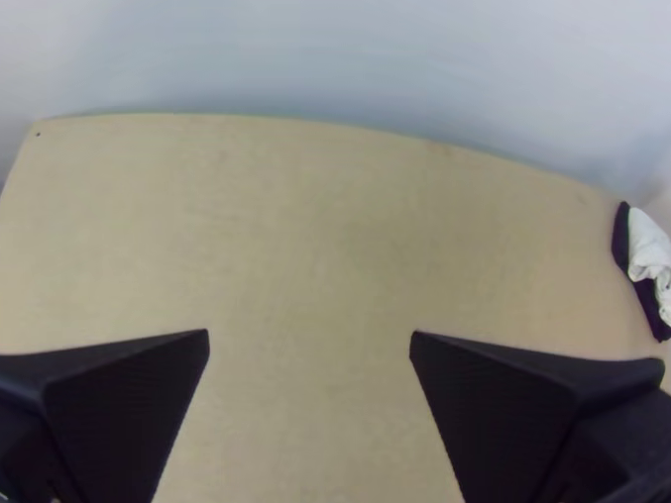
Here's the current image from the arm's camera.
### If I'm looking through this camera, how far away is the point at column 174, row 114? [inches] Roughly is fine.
About 15 inches from the camera.

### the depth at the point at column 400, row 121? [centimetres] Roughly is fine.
It's roughly 45 centimetres from the lens.

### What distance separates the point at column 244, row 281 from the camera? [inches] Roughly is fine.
It's 13 inches away.

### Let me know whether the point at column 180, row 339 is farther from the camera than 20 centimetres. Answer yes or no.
no

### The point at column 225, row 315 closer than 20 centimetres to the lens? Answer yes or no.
no

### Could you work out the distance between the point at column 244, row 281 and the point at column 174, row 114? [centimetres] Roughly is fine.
Somewhere around 24 centimetres.

